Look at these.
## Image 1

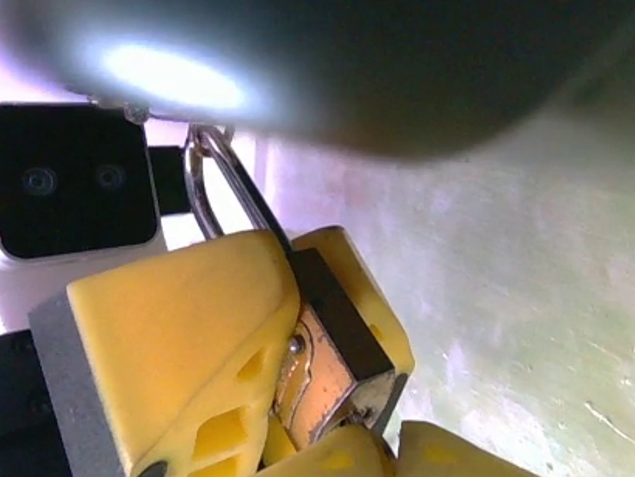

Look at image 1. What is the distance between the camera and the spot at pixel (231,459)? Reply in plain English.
From where the picture was taken, the spot at pixel (231,459) is about 0.106 m away.

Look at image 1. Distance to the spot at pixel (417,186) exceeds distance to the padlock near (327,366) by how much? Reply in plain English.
Relative to the padlock near (327,366), the spot at pixel (417,186) is further back by 0.143 m.

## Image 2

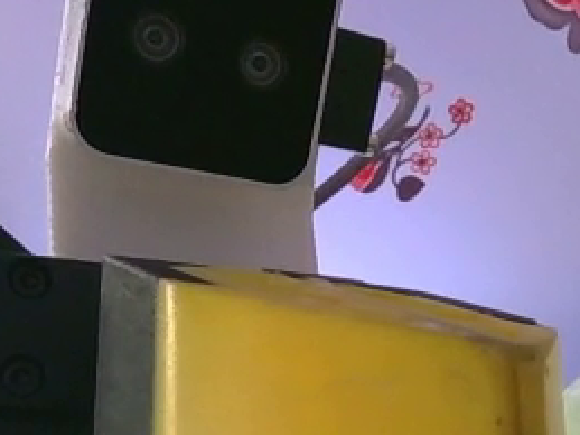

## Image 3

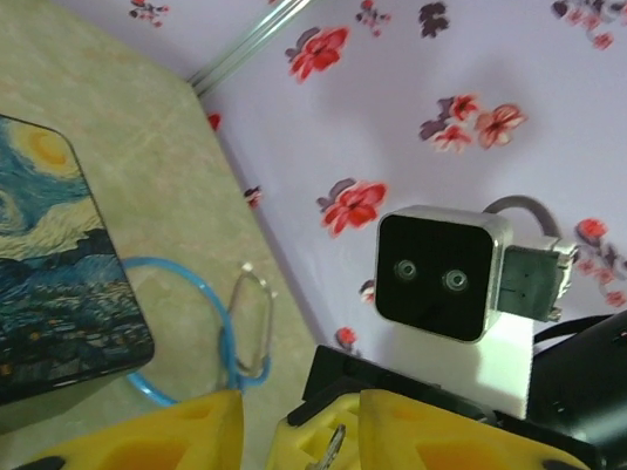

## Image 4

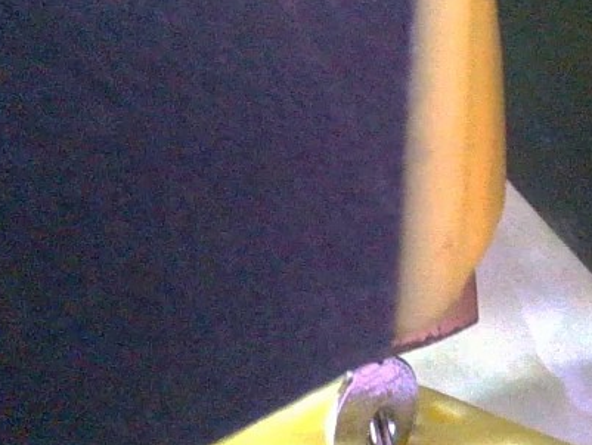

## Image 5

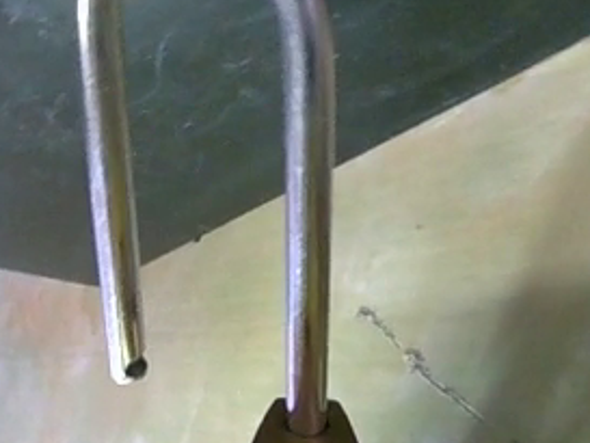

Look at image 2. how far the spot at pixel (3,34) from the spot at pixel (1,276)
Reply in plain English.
The segment joining the spot at pixel (3,34) and the spot at pixel (1,276) has a length of 0.641 m.

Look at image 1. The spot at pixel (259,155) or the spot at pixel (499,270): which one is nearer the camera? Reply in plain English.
Looking at the spot at pixel (259,155) and the spot at pixel (499,270), what sits nearer the lens is the spot at pixel (499,270).

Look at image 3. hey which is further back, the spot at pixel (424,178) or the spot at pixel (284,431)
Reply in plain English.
Of the spot at pixel (424,178) and the spot at pixel (284,431), the camera is farther from the spot at pixel (424,178).

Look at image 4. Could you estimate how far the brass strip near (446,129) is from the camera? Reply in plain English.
The picture puts the brass strip near (446,129) at a depth of 0.032 m.

